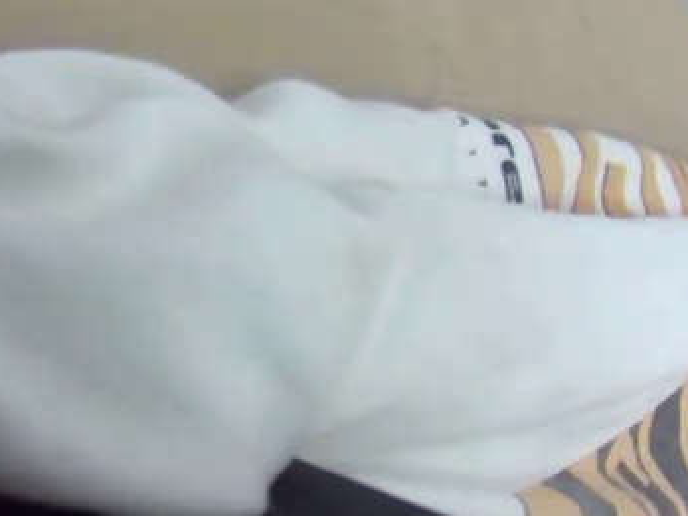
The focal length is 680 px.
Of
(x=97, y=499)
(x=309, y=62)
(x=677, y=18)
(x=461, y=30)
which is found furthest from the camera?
(x=677, y=18)

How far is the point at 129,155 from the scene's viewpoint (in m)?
0.098

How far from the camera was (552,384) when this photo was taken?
167 millimetres

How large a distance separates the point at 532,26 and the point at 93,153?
191 millimetres

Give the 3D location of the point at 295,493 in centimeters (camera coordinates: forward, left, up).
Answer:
(7.8, 0.5, -2.8)

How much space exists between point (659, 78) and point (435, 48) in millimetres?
218

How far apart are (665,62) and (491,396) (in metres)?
0.296

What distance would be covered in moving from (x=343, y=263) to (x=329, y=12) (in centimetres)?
6.9

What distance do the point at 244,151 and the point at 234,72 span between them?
30 millimetres

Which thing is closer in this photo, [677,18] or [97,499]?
[97,499]

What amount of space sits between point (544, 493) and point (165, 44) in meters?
0.145

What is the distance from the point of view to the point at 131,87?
0.107m

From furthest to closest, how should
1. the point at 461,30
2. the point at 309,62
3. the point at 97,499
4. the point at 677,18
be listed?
the point at 677,18 > the point at 461,30 > the point at 309,62 > the point at 97,499

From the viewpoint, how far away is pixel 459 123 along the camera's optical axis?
0.584 ft

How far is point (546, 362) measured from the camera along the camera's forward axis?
0.164 m

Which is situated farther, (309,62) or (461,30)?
(461,30)

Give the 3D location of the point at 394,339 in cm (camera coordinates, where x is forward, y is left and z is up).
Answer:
(13.4, -1.0, -1.6)

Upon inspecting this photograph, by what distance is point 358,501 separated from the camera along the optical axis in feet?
0.248

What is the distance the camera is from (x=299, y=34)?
151 mm

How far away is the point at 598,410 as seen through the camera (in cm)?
18.7

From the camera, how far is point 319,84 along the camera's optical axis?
152mm

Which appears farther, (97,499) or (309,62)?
(309,62)

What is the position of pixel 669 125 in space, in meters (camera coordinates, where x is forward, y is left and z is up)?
(0.337, -0.180, 0.070)
